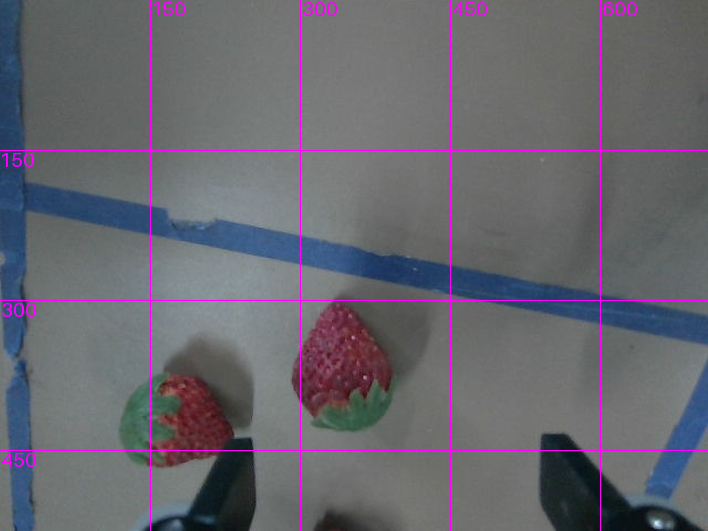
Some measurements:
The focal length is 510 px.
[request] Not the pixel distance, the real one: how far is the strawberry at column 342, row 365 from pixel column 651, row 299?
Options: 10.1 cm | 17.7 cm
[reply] 10.1 cm
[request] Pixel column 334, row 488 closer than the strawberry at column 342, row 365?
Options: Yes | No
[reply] No
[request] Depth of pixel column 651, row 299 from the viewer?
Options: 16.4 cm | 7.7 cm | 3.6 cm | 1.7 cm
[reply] 16.4 cm
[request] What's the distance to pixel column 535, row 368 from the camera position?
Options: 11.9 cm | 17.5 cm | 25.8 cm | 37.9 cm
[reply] 17.5 cm
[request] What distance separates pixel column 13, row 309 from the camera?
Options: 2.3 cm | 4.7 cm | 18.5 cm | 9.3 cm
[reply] 18.5 cm
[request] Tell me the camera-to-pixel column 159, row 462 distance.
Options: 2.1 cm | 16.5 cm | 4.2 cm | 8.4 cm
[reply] 16.5 cm
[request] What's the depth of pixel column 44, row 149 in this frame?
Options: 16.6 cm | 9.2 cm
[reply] 16.6 cm
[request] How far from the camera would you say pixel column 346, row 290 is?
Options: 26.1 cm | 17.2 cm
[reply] 17.2 cm
